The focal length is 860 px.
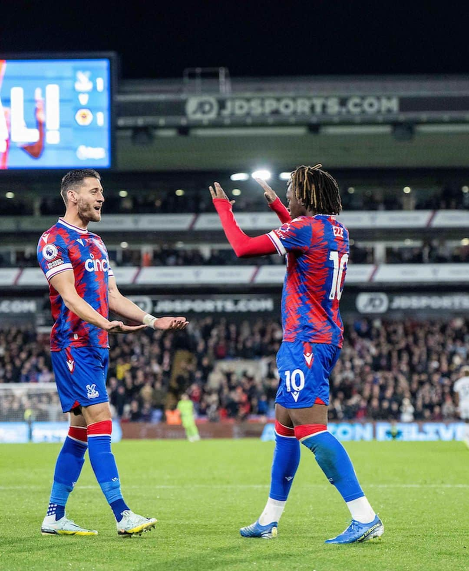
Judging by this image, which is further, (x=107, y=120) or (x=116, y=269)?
(x=116, y=269)

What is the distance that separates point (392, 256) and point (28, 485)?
27.9 meters

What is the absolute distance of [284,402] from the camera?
17.5 feet

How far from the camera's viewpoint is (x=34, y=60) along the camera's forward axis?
29.2 m

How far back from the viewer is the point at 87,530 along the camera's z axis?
592 cm

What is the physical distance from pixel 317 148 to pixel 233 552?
102 ft

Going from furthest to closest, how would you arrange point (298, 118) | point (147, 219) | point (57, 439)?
1. point (147, 219)
2. point (298, 118)
3. point (57, 439)

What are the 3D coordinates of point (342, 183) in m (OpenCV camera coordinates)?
(4.79, -4.50, 38.22)

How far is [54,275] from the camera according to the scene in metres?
5.66

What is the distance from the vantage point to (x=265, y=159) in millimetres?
37219

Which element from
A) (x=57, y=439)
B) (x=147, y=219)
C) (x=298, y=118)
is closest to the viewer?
(x=57, y=439)

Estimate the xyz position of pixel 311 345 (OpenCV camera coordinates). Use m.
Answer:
(0.47, 0.37, 5.34)

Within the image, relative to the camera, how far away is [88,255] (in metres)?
5.86

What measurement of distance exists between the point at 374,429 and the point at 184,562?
22.7m

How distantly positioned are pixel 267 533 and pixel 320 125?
26.6 m

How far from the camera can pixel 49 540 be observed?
18.0 ft

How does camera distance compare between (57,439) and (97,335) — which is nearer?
(97,335)

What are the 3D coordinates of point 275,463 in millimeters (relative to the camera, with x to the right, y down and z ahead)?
(269, 1157, 5613)

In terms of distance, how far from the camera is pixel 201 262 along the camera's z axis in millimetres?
36219

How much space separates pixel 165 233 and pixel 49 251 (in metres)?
30.8

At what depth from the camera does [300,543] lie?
5.34 meters

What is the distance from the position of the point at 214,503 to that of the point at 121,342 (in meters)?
27.2
